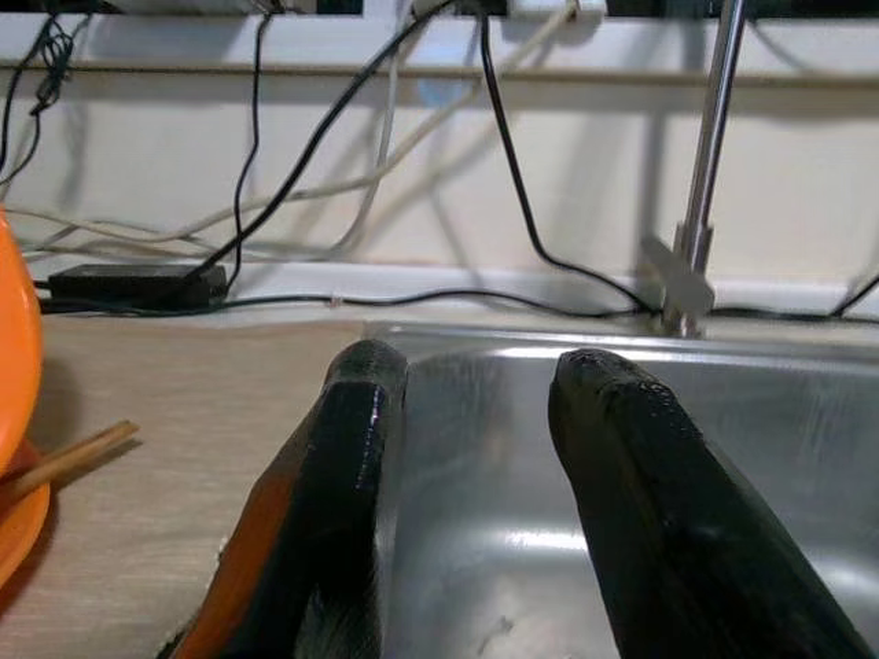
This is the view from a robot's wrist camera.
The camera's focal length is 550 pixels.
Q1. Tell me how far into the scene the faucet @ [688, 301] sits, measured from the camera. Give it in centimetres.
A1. around 41.0 centimetres

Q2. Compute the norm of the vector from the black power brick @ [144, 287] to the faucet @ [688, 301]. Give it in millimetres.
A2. around 439 millimetres

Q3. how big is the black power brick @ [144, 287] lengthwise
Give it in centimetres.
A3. around 14.6 centimetres

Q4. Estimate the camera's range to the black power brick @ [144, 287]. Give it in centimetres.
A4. around 46.4 centimetres

